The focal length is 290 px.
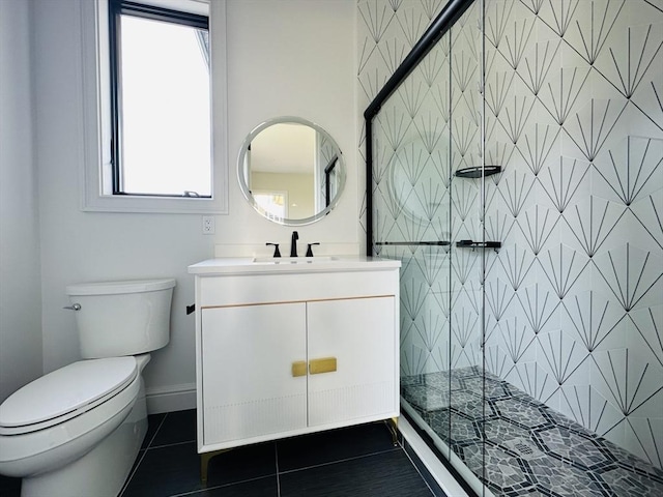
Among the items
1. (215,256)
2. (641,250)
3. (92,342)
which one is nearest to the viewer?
(641,250)

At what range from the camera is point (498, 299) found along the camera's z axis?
70.1 inches

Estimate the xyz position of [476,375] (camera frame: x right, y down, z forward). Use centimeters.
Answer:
(62, 55, 124)

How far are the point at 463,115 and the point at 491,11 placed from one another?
0.80 meters

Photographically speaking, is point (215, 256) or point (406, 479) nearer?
point (406, 479)

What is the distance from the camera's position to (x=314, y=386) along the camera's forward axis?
47.4 inches

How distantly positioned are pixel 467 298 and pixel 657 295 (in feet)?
2.19

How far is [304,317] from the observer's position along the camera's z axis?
47.1 inches

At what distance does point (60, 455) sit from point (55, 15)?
201 centimetres

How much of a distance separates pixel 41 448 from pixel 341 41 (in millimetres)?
2380

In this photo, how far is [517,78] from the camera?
5.48 feet

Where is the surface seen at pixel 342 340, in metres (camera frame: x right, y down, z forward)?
(0.05, 0.40, 1.25)

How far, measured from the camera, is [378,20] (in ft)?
6.03

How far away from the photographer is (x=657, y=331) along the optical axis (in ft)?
3.56

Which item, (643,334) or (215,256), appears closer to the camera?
(643,334)

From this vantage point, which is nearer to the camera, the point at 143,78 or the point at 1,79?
the point at 1,79

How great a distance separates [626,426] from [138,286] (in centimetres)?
228

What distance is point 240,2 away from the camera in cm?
171

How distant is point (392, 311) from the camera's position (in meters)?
1.32

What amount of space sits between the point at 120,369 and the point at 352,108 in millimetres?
1898

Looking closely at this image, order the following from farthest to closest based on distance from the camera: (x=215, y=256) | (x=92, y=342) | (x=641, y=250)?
1. (x=215, y=256)
2. (x=92, y=342)
3. (x=641, y=250)

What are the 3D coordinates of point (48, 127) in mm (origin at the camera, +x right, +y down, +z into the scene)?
(-1452, -619, 1471)

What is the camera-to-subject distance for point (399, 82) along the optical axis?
5.01 ft
